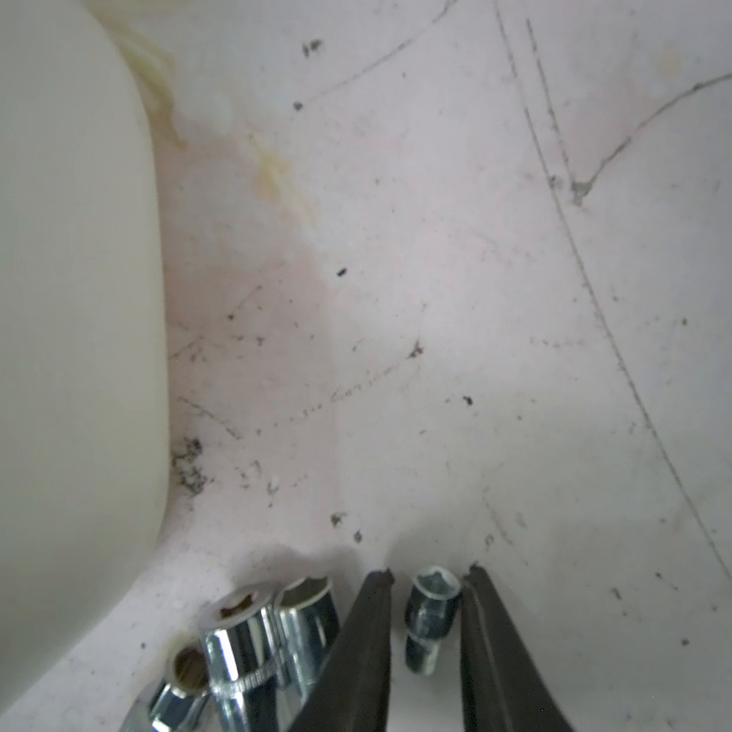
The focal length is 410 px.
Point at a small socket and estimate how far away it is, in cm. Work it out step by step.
Position in the image: (432, 624)
Opposite edges: (404, 613), (450, 626)
Size in the image = √((450 − 404)² + (626 − 613)²) = 48 px
Physical size ≈ 1.1 cm
Depth = focal length × physical size / size in the image = 410 × 1.1 / 48 = 9.4 cm
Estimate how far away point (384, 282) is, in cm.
9.9
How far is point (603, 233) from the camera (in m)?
0.096
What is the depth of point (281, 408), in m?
0.100
